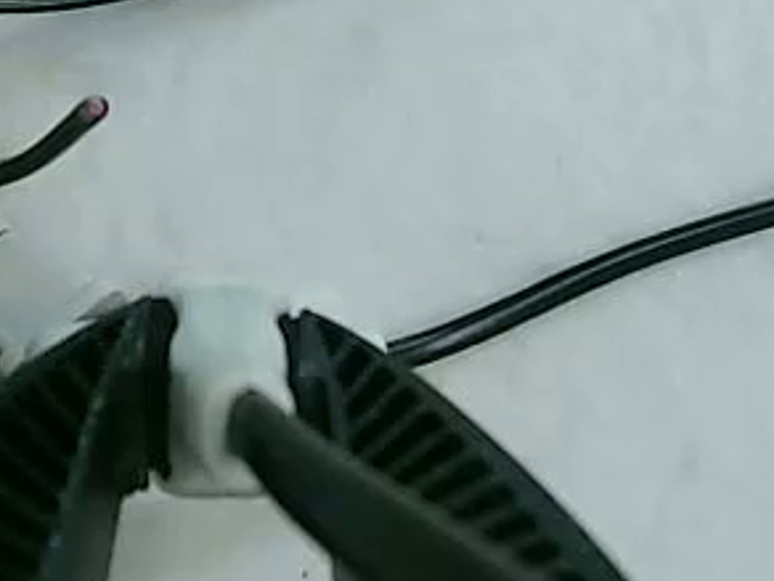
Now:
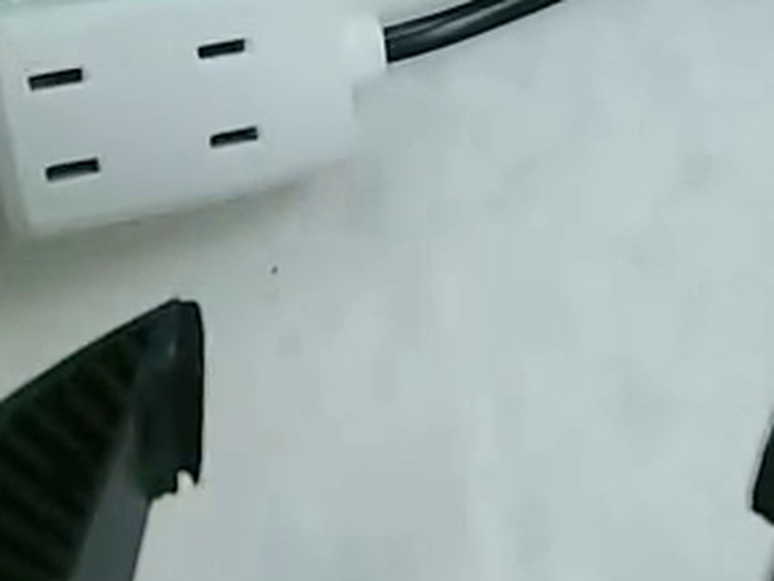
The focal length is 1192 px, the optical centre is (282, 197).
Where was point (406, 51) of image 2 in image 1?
[410, 362]
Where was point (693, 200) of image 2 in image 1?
[687, 485]
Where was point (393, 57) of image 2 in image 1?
[399, 366]
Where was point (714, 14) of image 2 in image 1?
[679, 316]
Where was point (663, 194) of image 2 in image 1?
[659, 481]
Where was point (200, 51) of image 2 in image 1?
hidden
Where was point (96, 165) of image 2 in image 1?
hidden
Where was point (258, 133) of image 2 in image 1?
hidden
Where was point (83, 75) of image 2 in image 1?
hidden
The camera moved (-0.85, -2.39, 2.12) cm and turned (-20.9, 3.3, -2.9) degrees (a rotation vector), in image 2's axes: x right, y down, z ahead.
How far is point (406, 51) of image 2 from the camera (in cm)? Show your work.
In image 1: (410, 362)
Lens distortion: small
Corrected for the turn = (410, 362) rotated by (20.9, -3.3, 2.9) degrees = (344, -74)
Parallax in y = -74 - 51 = -125 px
Pixels from centre = -74 - 197 = -271 px
Depth = (focal length · move down - pixels from centre · move ahead) / parallax = (1192 · (-2.39) - (-271) · 2.12) / (-125) = (-2848.88 - (-574.52)) / (-125) = -2274.36 / (-125) = 18.2 cm
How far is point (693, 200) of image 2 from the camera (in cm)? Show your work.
In image 1: (687, 485)
Lens distortion: small
Corrected for the turn = (687, 485) rotated by (20.9, -3.3, 2.9) degrees = (600, 61)
Parallax in y = 61 - 200 = -139 px
Pixels from centre = 61 - 197 = -136 px
Depth = (focal length · move down - pixels from centre · move ahead) / parallax = (1192 · (-2.39) - (-136) · 2.12) / (-139) = (-2848.88 - (-288.32)) / (-139) = -2560.56 / (-139) = 18.4 cm
